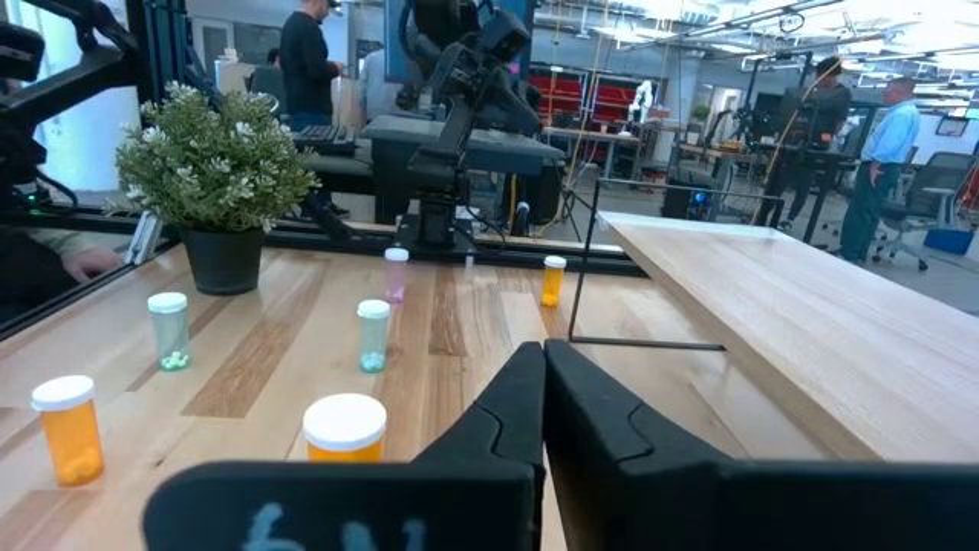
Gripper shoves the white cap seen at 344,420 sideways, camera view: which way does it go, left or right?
left
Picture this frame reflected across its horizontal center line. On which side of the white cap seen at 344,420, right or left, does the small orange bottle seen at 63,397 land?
left
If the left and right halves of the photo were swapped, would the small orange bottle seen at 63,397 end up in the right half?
yes
